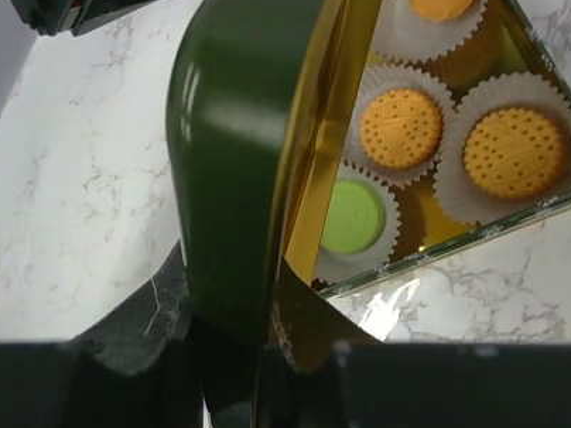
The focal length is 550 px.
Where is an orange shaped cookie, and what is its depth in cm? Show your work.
Location: (516, 149)
Opposite edges: (515, 108), (515, 199)
Size in pixels = 199 − 108 = 91 px
True size ≈ 4.8 cm
Depth = focal length × true size / size in pixels = 550 × 4.8 / 91 = 29.0 cm
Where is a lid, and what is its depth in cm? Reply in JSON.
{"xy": [272, 57], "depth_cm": 6.7}
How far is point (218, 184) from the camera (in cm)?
7.2
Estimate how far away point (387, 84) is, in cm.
32.6
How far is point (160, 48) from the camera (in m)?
0.462
